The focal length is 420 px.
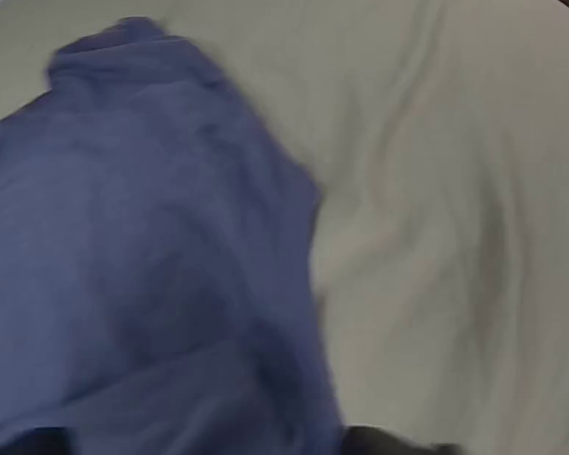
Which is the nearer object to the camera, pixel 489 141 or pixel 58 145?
pixel 489 141

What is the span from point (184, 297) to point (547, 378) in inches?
8.02

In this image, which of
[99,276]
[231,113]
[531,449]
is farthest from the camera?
[231,113]

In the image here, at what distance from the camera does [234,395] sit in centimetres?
19.3

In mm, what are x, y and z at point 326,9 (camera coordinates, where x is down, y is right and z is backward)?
(-218, 49, -390)

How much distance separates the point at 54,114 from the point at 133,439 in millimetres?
308

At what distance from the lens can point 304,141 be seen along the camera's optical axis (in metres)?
0.29

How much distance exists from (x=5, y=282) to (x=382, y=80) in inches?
12.88

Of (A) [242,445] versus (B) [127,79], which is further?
(B) [127,79]

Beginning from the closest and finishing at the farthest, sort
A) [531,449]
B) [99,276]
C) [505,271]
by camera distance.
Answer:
[531,449]
[505,271]
[99,276]

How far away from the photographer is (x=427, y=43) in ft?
1.10

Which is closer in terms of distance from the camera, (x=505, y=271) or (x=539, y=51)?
(x=505, y=271)

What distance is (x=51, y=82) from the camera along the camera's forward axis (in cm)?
36.4

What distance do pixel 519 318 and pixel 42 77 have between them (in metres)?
0.52

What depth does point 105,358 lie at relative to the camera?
8.57 inches

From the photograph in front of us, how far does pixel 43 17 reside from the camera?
0.55m

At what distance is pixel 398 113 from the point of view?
11.46 inches

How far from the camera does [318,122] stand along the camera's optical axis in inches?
11.67

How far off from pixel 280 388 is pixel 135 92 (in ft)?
0.90

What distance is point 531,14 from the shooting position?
35.7cm

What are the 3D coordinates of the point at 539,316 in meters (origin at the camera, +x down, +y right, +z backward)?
(0.044, 0.139, -0.198)

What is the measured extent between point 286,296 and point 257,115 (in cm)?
14.7

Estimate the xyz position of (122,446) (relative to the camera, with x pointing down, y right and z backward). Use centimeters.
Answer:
(11.2, -7.9, -18.2)
